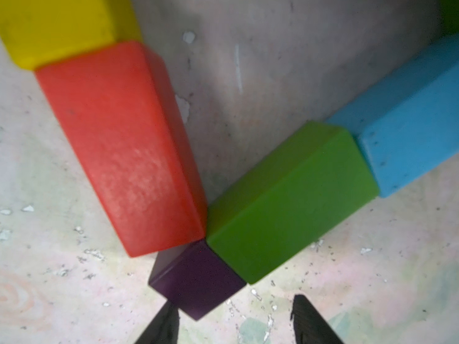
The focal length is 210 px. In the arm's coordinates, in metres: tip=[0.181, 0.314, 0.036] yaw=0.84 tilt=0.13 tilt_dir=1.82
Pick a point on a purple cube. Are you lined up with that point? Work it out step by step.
Purple cube: pixel (196, 279)
Where the gripper would land: (228, 263)
Offset right in the picture ≈ -0.015 m
Offset up in the picture ≈ 0.016 m (as if seen from straight overhead; perspective puts the point's pixel below the landing spot)
Picture right, in the arm's axes = (cos(yaw), sin(yaw)) = (cos(0.84), sin(0.84)) = (0.667, 0.745)
Picture up, in the arm's axes = (-sin(yaw), cos(yaw)) = (-0.745, 0.667)
Move = offset right × picture right + offset up × picture up = -0.015 × (0.667, 0.745) + 0.016 × (-0.745, 0.667) = (-0.022, -0.001) m
New position = tip + move = (0.181, 0.314) + (-0.022, -0.001) = (0.159, 0.313) m
Distance to move = √((-0.022)² + (-0.001)²) = 0.022 m
Lined up (within 0.02 m)? 0.022 ≥ 0.02, so no
